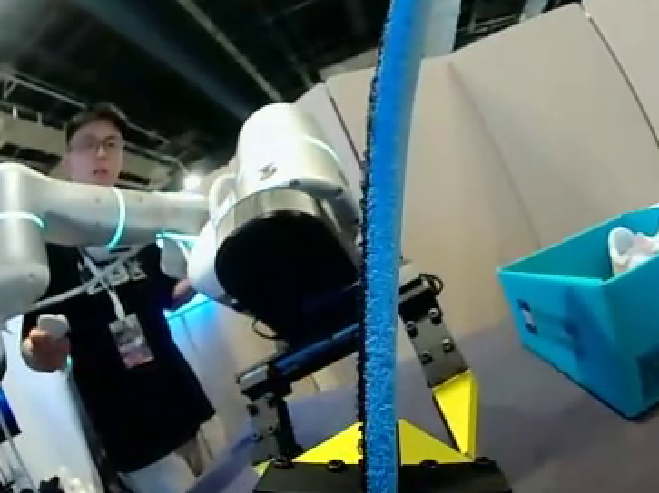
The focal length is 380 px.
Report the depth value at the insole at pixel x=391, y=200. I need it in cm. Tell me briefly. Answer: From where the picture was taken, the insole at pixel x=391, y=200 is about 6.8 centimetres away.
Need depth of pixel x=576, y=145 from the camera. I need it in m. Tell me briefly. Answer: Relative to the camera, pixel x=576, y=145 sits at a depth of 1.512 metres.
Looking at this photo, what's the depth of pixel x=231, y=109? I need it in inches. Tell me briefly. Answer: Pixel x=231, y=109 sits 224.8 inches from the camera.
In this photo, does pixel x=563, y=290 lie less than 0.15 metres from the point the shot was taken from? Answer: No.
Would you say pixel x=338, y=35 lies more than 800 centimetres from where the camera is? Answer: No.
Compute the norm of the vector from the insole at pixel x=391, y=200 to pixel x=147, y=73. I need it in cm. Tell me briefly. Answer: Taking depth into account, the insole at pixel x=391, y=200 and pixel x=147, y=73 are 541.9 centimetres apart.
